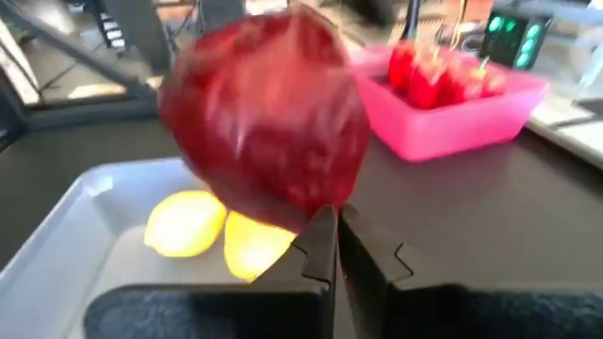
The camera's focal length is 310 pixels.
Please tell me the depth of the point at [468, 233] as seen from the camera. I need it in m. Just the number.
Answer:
0.275
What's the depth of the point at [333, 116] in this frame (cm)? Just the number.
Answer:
10.5
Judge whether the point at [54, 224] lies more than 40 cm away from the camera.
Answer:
No
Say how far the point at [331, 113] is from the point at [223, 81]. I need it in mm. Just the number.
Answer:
36
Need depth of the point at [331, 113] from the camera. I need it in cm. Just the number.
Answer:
10.4
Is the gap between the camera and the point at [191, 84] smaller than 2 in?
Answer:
No
